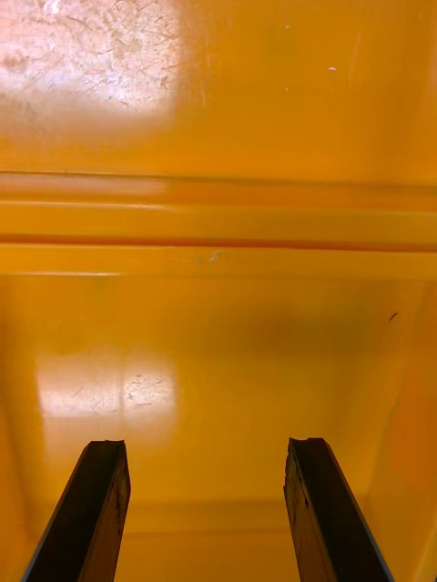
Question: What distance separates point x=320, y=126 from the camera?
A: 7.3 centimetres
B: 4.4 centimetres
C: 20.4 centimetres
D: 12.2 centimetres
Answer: C

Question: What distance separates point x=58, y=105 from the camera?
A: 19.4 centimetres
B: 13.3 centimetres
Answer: A

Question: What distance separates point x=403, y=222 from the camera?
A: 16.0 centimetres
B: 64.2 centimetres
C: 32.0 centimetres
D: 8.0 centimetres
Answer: A

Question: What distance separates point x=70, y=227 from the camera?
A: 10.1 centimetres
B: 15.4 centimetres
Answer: B

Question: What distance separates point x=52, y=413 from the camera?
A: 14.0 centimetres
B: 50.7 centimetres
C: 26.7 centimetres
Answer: C

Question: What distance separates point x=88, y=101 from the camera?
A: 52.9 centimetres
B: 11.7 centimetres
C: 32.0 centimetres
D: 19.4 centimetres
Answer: D

